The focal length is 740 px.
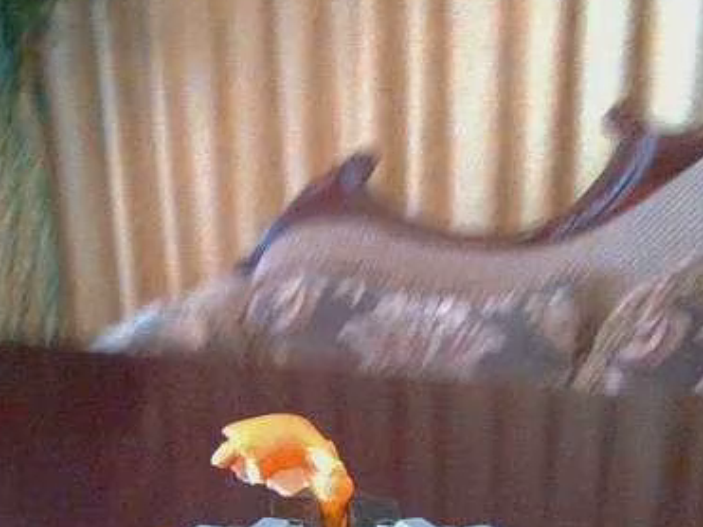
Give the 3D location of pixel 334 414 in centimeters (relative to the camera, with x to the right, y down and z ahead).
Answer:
(-1.1, 9.6, 46.7)

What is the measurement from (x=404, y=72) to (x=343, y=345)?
1018 mm

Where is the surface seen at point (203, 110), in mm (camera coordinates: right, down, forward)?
(-482, -492, 2440)

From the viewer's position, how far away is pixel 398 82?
2220 mm

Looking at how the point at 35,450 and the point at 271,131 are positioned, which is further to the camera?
the point at 271,131

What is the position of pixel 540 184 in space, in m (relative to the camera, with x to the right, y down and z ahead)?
(0.525, -0.215, 2.153)

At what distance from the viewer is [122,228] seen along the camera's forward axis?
2.589m

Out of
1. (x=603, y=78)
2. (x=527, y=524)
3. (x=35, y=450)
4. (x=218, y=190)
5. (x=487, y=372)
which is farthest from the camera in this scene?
(x=218, y=190)

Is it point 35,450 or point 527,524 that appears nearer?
point 527,524

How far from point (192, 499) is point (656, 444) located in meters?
0.254

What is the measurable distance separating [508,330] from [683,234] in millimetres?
389

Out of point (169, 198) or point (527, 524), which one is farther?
point (169, 198)

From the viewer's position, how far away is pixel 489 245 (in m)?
1.681

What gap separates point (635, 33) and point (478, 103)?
419 mm

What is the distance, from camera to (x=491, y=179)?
2181 mm

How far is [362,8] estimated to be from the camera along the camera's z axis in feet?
7.246

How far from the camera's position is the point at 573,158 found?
2.104 meters

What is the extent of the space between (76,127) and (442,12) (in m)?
1.299

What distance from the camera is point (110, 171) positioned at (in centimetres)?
255.9

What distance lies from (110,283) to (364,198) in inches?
51.71

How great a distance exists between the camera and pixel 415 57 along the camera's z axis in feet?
7.185

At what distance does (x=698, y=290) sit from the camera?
131.5cm

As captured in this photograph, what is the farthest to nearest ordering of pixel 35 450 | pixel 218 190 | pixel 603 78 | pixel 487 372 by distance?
pixel 218 190
pixel 603 78
pixel 487 372
pixel 35 450
